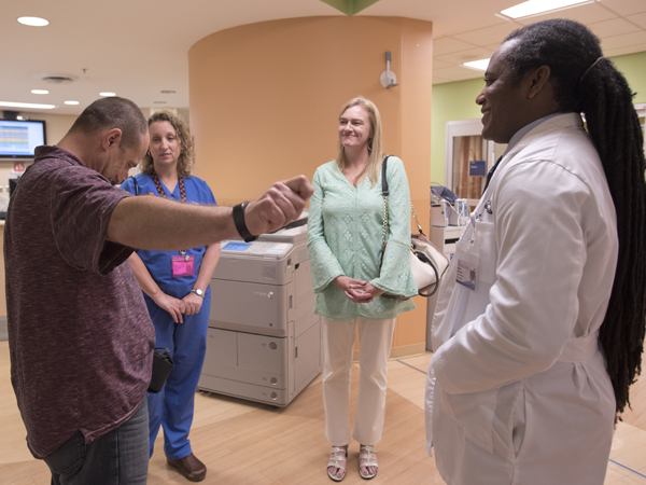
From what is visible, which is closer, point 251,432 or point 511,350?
point 511,350

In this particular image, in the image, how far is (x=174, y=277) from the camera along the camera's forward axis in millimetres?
1961

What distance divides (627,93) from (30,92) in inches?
315

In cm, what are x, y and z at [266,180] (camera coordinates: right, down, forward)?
(-45, -49, 362)

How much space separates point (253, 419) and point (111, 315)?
177cm

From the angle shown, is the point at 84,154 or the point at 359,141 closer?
the point at 84,154

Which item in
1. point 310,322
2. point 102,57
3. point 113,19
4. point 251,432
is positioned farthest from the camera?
point 102,57

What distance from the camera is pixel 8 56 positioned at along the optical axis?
467cm

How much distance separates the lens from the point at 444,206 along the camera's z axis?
351 centimetres

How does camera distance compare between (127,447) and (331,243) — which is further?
(331,243)

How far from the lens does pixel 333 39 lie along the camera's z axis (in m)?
3.24

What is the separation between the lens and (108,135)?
43.7 inches

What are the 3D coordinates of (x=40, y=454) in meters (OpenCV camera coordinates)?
(-0.62, 0.47, 1.01)

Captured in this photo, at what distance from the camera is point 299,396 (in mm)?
2855

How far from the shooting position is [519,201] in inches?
33.1

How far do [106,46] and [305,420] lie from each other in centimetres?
383

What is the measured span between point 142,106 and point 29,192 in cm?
794

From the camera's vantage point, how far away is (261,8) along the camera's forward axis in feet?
10.3

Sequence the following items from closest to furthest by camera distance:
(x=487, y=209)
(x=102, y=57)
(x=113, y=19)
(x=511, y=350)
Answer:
(x=511, y=350) → (x=487, y=209) → (x=113, y=19) → (x=102, y=57)

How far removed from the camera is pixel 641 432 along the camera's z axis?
243 cm

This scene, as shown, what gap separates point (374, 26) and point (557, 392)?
2.93m

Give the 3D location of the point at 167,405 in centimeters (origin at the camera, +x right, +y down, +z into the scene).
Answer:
(-70, 74, 206)

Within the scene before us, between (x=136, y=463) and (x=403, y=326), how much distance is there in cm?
258
